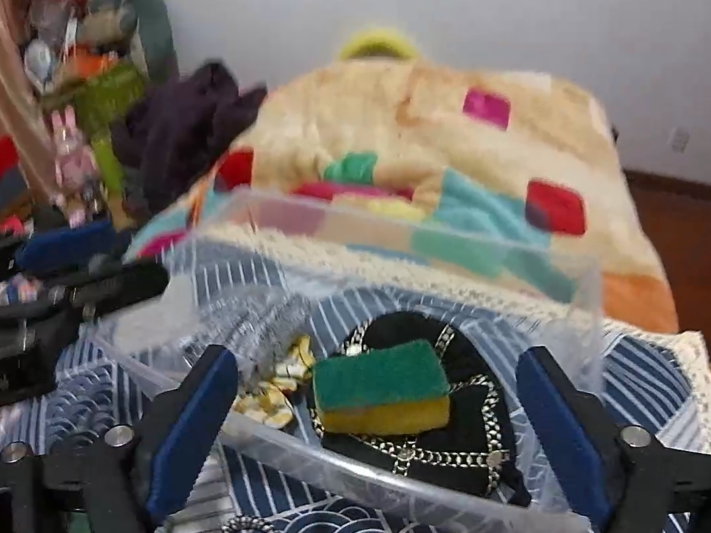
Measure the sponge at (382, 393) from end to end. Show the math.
Actual size ≈ 6.3 cm
Opposite edges: (315, 407), (447, 380)
Size in pixels = √((447 - 315)² + (407 - 380)²) = 135 px
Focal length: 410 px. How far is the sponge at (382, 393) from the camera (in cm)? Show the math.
Distance = focal length · actual size / size in pixels = 410 · 6.3 / 135 = 19.1 cm
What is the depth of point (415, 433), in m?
0.197
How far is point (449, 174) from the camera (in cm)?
51.7
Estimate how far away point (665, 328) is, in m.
0.362
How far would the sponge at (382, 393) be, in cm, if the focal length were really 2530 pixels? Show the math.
Distance = focal length · actual size / size in pixels = 2530 · 6.3 / 135 = 118.1 cm
